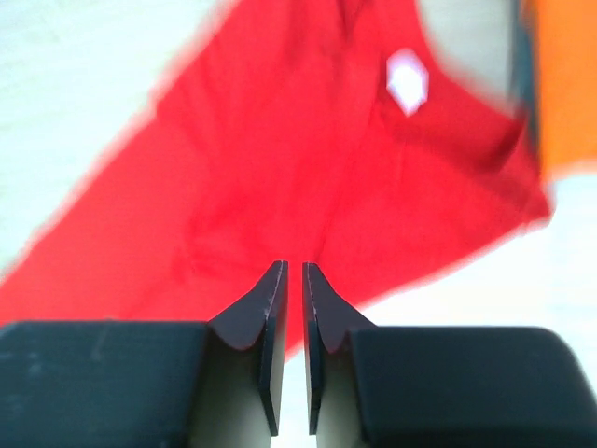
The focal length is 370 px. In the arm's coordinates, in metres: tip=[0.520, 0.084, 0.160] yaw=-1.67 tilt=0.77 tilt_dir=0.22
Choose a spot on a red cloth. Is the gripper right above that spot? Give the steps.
Red cloth: at (278, 151)
Where the gripper would land: (347, 223)
Offset right in the picture ≈ -0.054 m
Offset up in the picture ≈ 0.053 m
Picture right, in the arm's axes = (cos(yaw), sin(yaw)) = (cos(-1.67), sin(-1.67)) = (-0.099, -0.995)
Picture up, in the arm's axes = (-sin(yaw), cos(yaw)) = (0.995, -0.099)
Move = offset right × picture right + offset up × picture up = -0.054 × (-0.099, -0.995) + 0.053 × (0.995, -0.099) = (0.058, 0.048) m
Goal = tip + move = (0.520, 0.084) + (0.058, 0.048) = (0.578, 0.132) m
Length of the move = √(0.058² + 0.048²) = 0.075 m
Lined up (within 0.02 m)? 0.075 ≥ 0.02, so no
